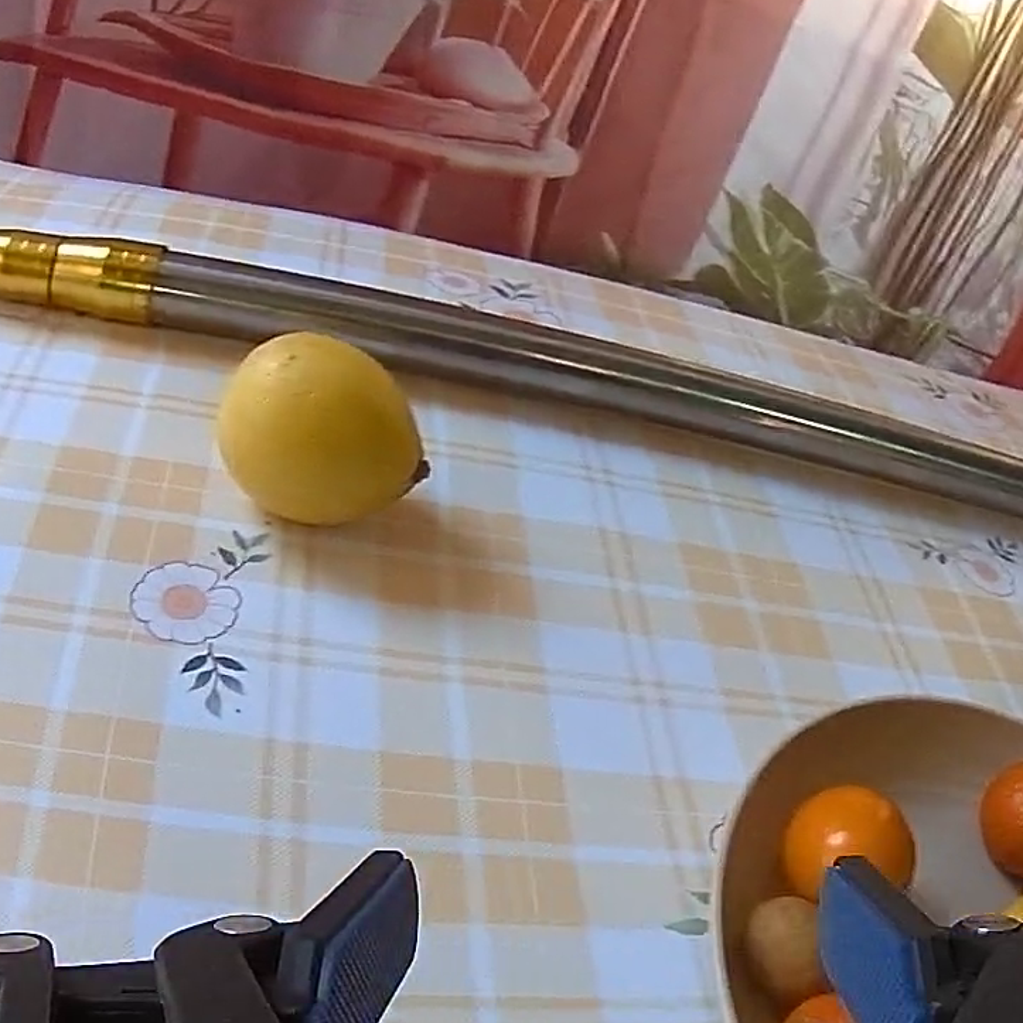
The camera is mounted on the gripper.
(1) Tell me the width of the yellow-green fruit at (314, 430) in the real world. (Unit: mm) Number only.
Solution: 55
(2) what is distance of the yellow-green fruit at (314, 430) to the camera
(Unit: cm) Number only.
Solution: 28.6
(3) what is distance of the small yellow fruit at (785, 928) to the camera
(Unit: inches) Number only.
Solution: 9.4
